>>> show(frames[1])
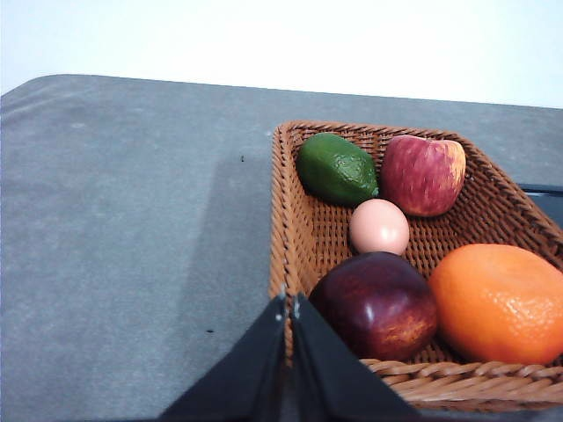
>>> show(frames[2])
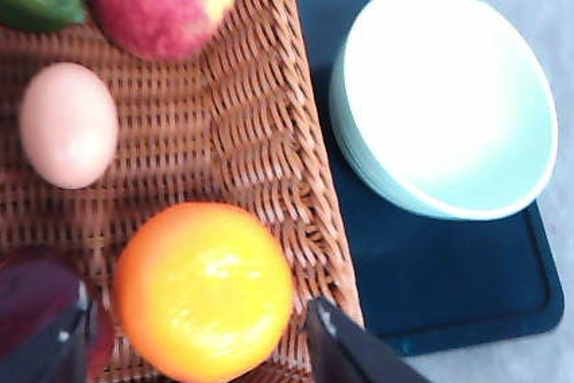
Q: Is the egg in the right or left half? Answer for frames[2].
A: Left.
